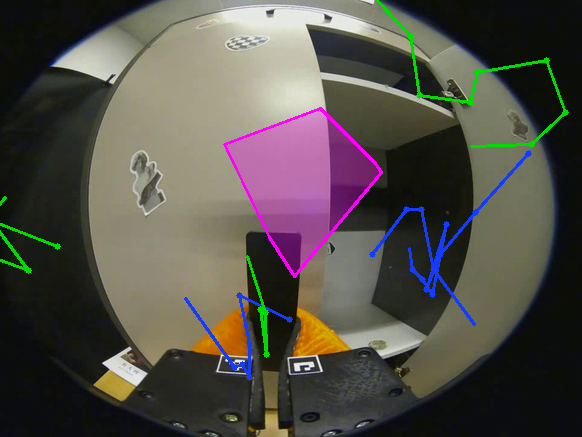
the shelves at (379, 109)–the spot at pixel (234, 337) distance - 33.1 centimetres.
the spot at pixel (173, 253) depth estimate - 13.3 centimetres.
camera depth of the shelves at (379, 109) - 22.1 centimetres.
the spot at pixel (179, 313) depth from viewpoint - 13.9 centimetres.
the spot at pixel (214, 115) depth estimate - 12.7 centimetres.
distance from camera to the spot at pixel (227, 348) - 7.4 centimetres.
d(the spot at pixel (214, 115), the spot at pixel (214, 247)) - 12.0 centimetres.
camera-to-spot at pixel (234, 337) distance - 8.5 centimetres.
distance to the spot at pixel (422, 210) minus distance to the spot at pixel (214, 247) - 18.2 centimetres.
